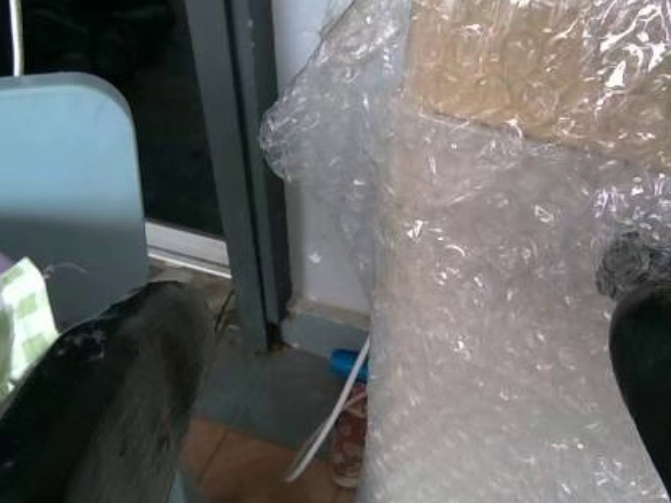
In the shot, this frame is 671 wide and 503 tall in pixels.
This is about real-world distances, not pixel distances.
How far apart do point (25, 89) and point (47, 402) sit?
1.330 ft

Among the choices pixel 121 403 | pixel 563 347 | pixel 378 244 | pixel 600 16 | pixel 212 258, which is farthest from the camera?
pixel 212 258

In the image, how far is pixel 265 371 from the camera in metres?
1.025

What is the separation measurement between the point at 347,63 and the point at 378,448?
0.484 ft

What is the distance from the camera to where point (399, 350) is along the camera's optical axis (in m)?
0.205

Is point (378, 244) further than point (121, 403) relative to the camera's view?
Yes

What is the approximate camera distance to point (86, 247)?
18.98 inches

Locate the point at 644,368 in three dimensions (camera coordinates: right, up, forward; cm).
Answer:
(4.3, -1.6, 8.8)

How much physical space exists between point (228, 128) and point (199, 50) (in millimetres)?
100

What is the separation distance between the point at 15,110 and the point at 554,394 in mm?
383

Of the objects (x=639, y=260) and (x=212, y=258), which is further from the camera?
(x=212, y=258)

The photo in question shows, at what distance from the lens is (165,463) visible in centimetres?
8.7

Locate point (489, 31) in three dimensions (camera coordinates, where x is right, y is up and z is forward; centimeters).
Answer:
(3.1, 4.4, 13.1)

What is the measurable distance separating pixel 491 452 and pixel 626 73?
12.2 cm

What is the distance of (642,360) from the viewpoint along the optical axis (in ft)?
0.291

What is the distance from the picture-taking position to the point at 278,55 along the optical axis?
80.8 cm

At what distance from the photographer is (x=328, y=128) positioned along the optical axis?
177 millimetres

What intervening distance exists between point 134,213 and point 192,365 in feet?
1.326

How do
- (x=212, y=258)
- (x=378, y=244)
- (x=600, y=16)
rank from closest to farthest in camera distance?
1. (x=600, y=16)
2. (x=378, y=244)
3. (x=212, y=258)

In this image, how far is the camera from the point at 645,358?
87 mm

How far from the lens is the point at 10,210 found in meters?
0.450

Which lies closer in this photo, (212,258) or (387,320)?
(387,320)

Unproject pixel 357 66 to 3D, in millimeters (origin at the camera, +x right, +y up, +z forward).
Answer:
(6, 44, 159)
